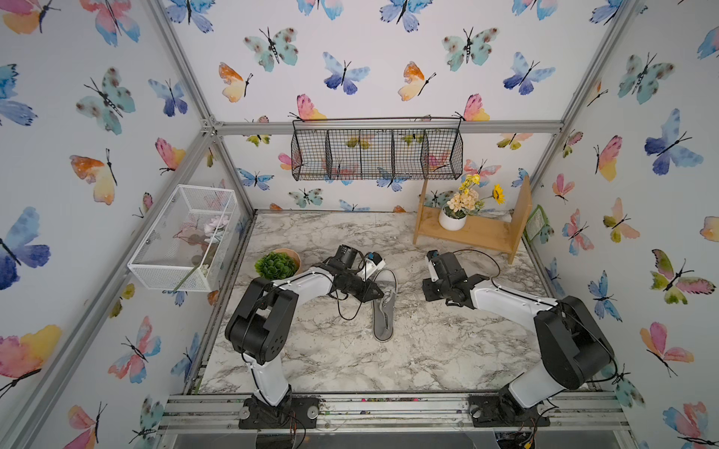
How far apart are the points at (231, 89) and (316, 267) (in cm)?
63.6
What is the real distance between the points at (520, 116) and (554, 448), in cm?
97.5
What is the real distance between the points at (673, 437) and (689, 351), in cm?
20.1
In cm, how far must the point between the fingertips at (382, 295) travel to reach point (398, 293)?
8.9
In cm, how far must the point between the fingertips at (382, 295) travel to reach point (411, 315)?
12.3
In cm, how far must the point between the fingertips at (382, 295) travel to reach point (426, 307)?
16.5
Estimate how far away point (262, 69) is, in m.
0.840
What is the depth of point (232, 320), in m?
0.503
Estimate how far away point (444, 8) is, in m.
0.733
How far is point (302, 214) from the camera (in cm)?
123.4
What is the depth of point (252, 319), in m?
0.512
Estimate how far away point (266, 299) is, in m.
0.542
